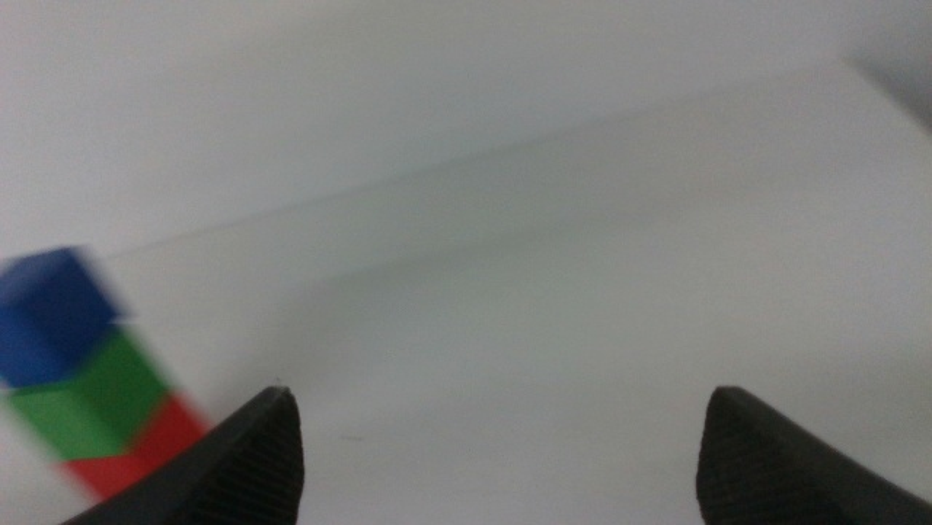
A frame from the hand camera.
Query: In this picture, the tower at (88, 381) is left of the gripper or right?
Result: left
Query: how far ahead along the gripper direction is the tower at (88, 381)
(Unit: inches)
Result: 7.3 inches
